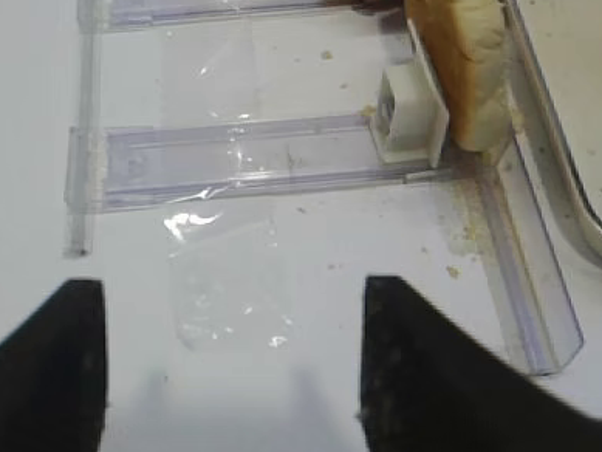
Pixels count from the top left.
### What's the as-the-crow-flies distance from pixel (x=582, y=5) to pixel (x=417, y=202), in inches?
5.6 in

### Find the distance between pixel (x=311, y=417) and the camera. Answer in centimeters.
30.7 cm

